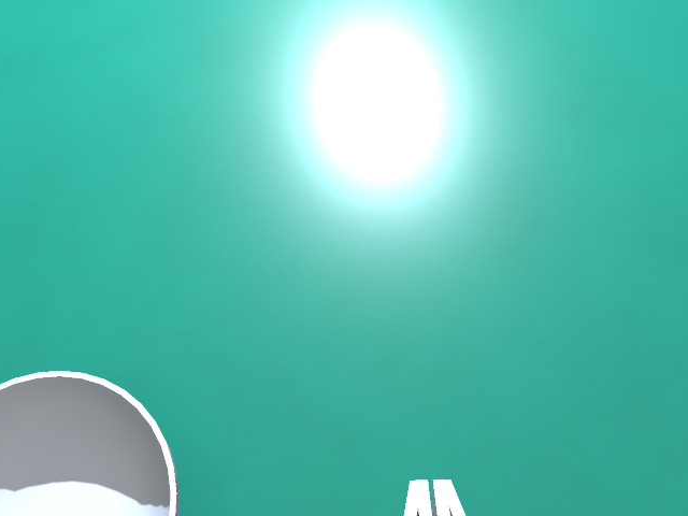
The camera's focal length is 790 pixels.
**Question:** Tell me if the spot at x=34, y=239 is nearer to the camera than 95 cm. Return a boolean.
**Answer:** true

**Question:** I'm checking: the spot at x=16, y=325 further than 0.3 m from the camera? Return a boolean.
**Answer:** true

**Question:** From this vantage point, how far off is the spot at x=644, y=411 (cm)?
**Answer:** 41.6

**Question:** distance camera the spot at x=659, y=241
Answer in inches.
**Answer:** 17.9

